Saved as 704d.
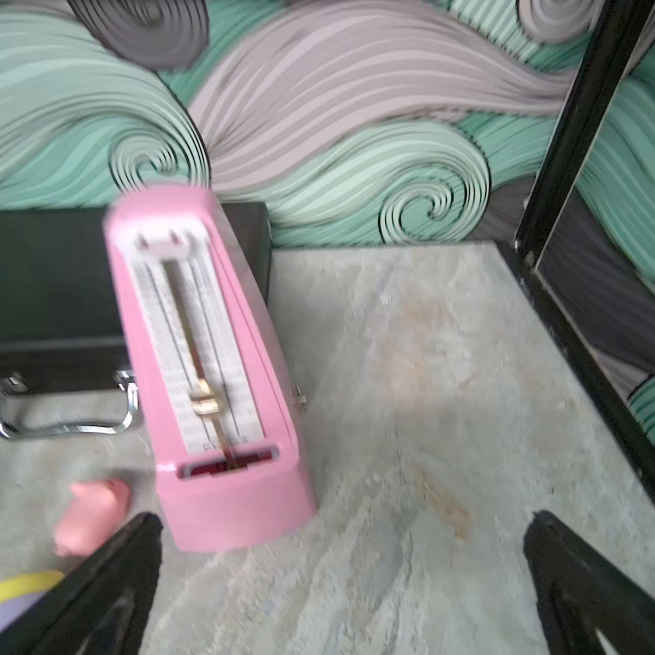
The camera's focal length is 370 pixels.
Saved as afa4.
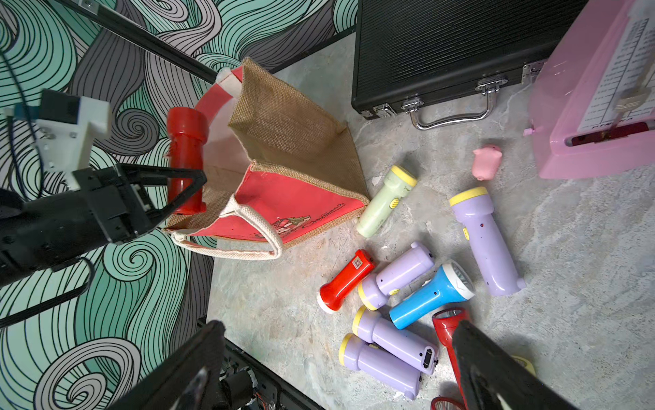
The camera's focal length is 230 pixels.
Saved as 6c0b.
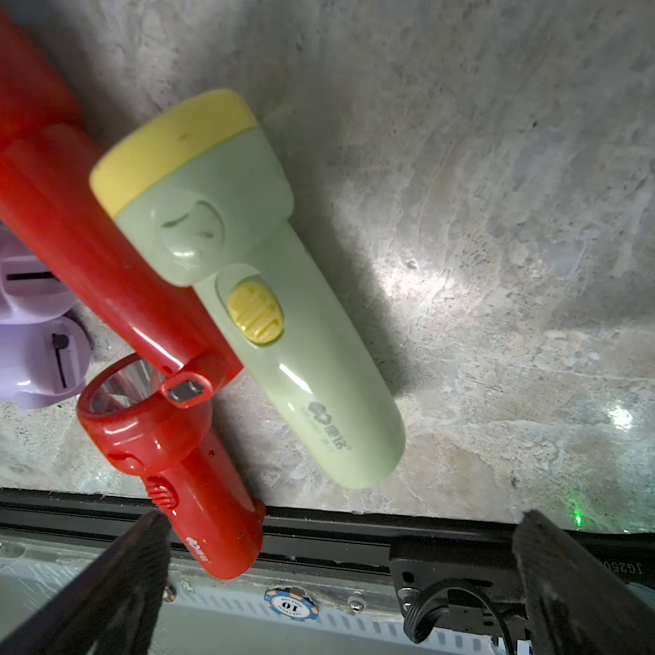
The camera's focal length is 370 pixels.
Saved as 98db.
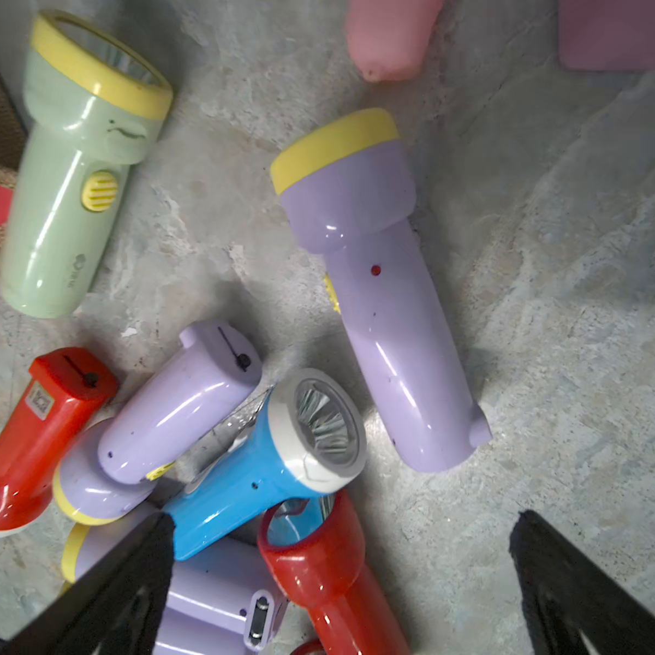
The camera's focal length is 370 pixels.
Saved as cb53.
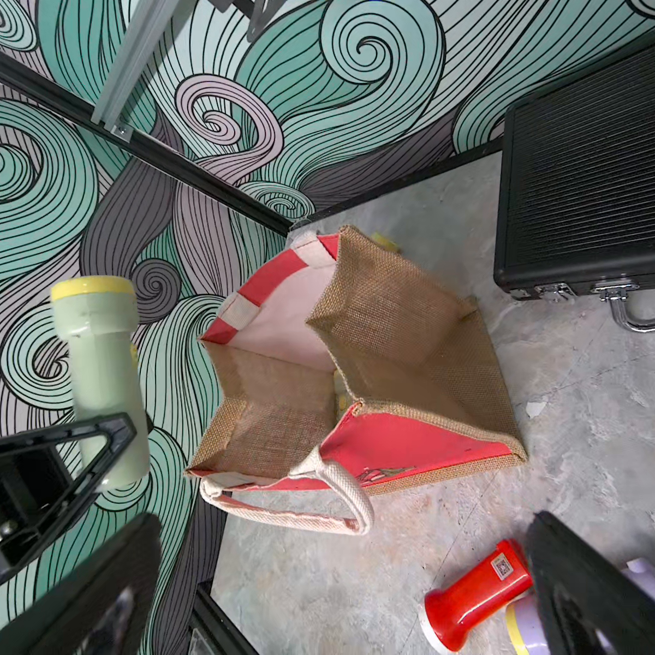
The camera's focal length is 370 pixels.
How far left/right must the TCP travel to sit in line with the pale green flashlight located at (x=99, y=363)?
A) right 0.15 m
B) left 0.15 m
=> B) left 0.15 m
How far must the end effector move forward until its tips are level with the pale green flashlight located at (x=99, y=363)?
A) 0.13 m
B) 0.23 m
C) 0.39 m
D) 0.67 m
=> A) 0.13 m
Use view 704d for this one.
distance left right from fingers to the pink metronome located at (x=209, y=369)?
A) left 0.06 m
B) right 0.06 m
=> A) left 0.06 m
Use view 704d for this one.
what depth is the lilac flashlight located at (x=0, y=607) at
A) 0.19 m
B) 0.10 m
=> A) 0.19 m
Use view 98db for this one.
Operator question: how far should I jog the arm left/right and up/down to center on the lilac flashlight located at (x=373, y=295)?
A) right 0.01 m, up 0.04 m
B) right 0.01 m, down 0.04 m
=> A) right 0.01 m, up 0.04 m
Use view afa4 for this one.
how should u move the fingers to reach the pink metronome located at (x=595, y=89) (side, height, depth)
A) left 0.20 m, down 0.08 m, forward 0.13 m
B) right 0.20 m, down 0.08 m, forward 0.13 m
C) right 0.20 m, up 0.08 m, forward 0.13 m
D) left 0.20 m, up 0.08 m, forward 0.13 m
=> C) right 0.20 m, up 0.08 m, forward 0.13 m
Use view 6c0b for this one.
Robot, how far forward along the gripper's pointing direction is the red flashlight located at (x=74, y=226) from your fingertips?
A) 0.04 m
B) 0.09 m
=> A) 0.04 m
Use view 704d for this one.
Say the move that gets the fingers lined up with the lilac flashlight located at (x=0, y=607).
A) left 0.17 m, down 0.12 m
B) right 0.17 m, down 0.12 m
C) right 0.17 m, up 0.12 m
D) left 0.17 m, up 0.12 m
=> A) left 0.17 m, down 0.12 m
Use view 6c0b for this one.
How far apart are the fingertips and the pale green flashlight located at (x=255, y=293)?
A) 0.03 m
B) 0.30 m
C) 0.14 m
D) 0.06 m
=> D) 0.06 m
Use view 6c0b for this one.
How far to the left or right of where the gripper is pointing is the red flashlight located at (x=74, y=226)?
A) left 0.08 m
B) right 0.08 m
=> A) left 0.08 m
